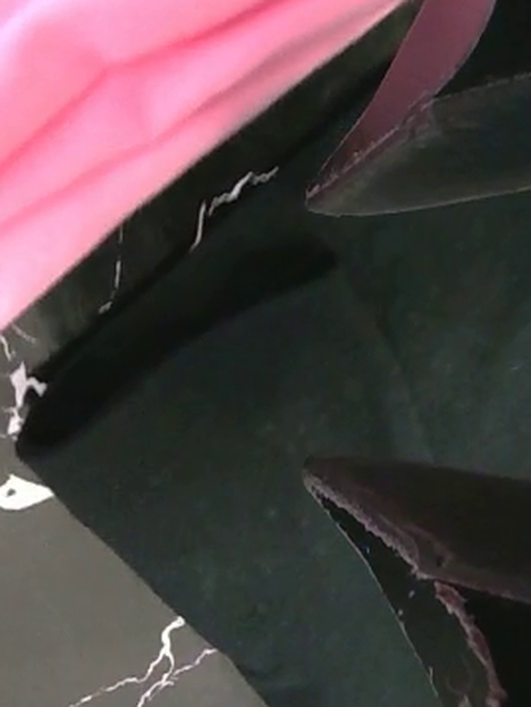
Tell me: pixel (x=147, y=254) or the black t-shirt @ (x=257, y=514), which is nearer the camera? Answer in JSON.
{"estimate": "pixel (x=147, y=254)"}
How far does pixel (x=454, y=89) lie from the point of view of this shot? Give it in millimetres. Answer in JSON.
{"estimate_mm": 80}
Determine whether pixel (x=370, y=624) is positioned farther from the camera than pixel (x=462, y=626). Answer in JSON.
{"estimate": true}
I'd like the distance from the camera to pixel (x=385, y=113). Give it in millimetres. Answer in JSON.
{"estimate_mm": 103}
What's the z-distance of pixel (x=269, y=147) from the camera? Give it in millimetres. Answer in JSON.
{"estimate_mm": 154}
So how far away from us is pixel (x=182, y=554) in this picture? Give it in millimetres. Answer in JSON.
{"estimate_mm": 175}
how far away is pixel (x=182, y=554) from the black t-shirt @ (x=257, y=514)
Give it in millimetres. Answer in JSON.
{"estimate_mm": 19}
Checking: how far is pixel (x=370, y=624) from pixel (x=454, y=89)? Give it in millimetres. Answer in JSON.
{"estimate_mm": 153}
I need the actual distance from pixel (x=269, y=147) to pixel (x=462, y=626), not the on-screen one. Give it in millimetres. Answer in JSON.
{"estimate_mm": 103}
